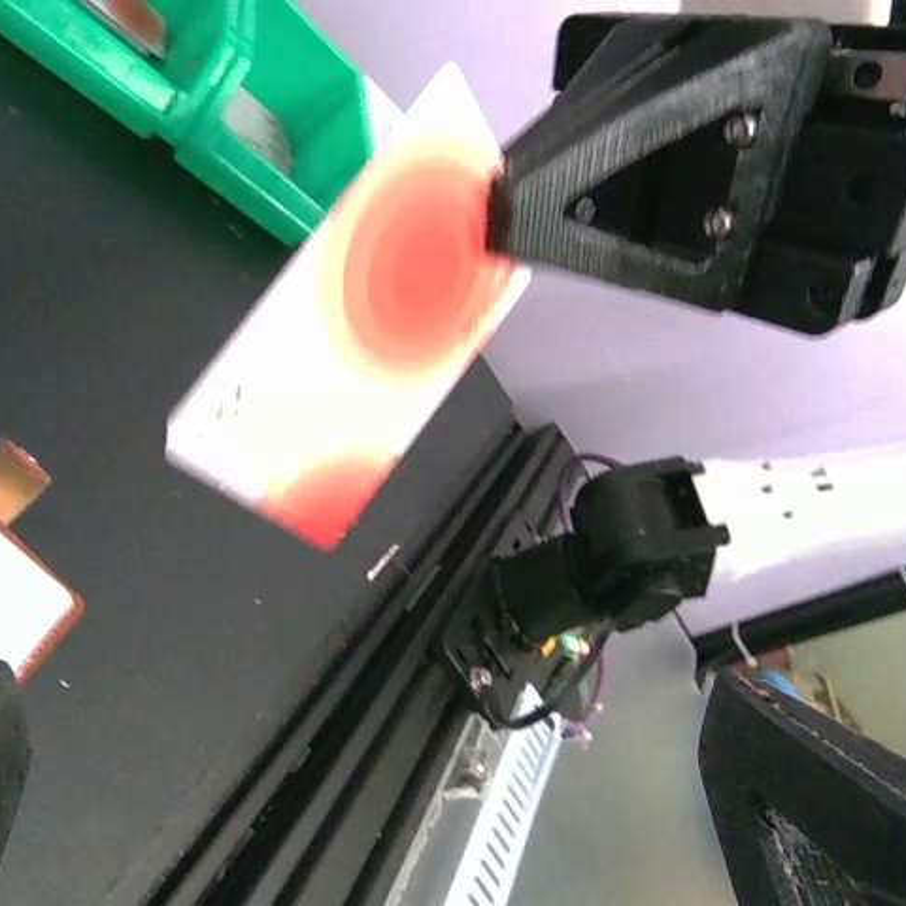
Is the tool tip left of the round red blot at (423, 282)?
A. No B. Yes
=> B
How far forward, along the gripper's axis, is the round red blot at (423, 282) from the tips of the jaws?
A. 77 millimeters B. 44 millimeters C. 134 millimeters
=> A
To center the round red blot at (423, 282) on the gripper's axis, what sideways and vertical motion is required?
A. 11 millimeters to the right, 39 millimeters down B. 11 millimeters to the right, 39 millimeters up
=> B
